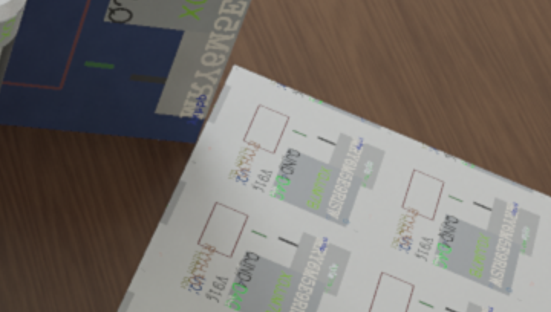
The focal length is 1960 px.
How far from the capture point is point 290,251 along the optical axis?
0.90 metres

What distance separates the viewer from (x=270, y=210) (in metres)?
0.92

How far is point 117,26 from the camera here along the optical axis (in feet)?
2.88

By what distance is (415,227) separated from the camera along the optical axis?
94.2 centimetres

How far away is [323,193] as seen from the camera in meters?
0.94

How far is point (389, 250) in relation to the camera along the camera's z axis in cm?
92.3

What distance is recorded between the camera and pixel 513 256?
3.115ft

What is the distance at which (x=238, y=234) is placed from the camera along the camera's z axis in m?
0.90
